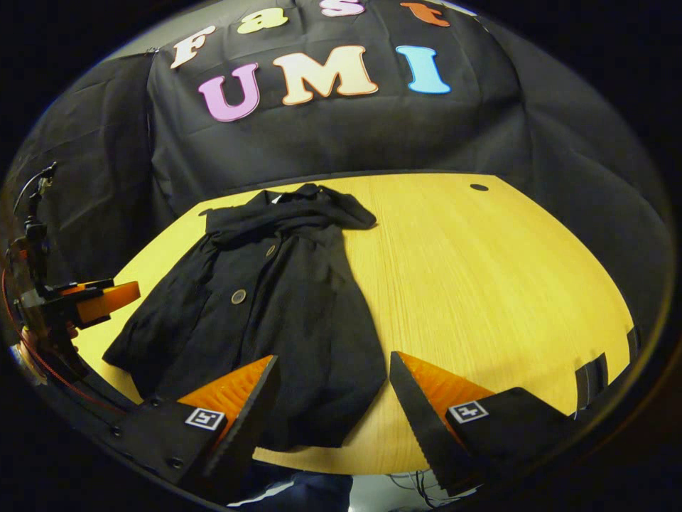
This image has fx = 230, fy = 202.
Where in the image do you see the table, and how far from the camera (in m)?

[486, 284], 0.258 metres

